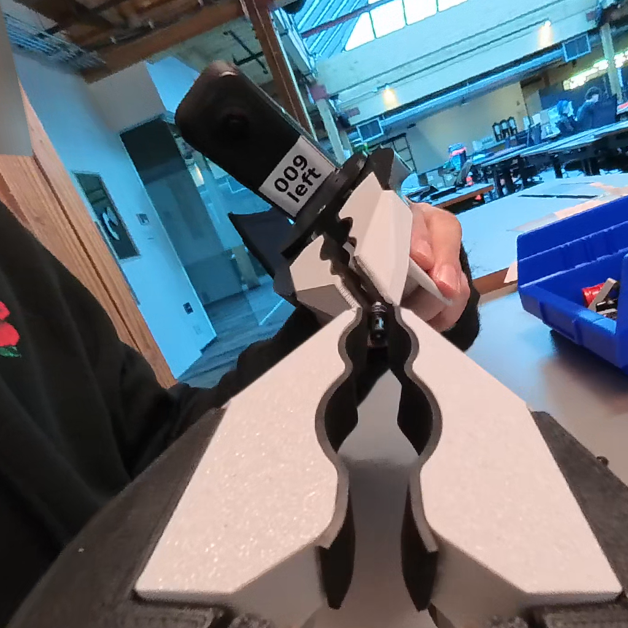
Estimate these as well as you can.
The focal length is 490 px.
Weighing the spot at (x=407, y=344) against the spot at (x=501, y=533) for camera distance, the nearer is the spot at (x=501, y=533).
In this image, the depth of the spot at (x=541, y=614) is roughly 5.5cm.
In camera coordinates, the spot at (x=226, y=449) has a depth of 8.6cm.
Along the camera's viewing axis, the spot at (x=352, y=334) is 11.9cm out.
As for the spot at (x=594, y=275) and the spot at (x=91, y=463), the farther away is the spot at (x=594, y=275).
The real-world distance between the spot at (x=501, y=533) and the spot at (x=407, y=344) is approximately 5.4cm.
